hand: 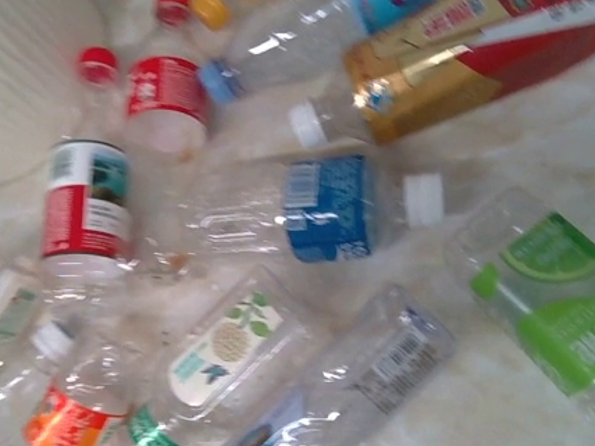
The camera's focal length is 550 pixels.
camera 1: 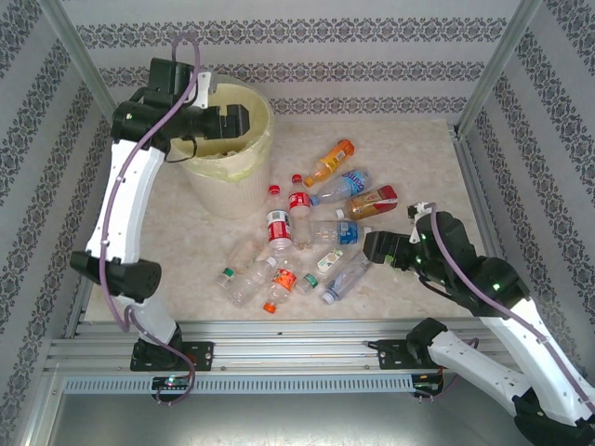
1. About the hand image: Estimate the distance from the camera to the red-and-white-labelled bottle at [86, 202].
39.3 centimetres
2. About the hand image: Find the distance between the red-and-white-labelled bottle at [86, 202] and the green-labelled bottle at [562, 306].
30.2 centimetres
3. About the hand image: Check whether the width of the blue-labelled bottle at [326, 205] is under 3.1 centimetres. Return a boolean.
false
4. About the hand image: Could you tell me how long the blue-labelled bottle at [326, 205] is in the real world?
16.6 centimetres
